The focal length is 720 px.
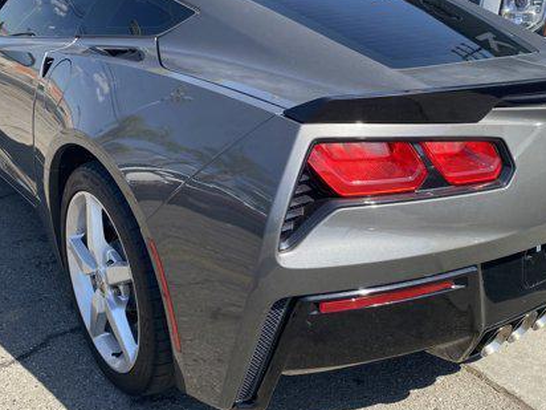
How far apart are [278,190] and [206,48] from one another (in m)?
0.77

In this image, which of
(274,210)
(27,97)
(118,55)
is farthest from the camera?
(27,97)

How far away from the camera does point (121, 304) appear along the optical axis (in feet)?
8.30

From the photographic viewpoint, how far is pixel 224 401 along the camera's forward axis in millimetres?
2006

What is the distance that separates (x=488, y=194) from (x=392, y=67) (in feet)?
1.68

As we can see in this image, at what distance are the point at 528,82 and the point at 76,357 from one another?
75.2 inches

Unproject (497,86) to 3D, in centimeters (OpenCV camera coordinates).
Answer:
(58, -30, 184)

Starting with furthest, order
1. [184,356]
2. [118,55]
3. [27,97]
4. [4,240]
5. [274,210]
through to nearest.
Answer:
1. [4,240]
2. [27,97]
3. [118,55]
4. [184,356]
5. [274,210]

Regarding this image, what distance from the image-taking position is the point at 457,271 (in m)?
1.90

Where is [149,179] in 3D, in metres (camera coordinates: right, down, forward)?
(-0.36, -0.07, 2.11)

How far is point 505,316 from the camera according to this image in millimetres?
2088

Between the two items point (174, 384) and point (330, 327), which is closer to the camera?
point (330, 327)

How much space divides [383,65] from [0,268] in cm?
218

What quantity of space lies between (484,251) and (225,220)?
689mm

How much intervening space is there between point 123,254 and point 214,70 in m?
0.71

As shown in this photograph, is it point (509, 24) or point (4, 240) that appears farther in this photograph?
point (4, 240)

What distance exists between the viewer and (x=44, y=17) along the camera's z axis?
3307 mm

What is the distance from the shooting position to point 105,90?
241 centimetres

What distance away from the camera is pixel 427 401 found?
8.39 feet

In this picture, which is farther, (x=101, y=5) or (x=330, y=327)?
(x=101, y=5)

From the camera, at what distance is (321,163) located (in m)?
1.75

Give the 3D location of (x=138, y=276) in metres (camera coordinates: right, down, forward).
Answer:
(-0.41, 0.22, 2.21)

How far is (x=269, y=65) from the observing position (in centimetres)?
212
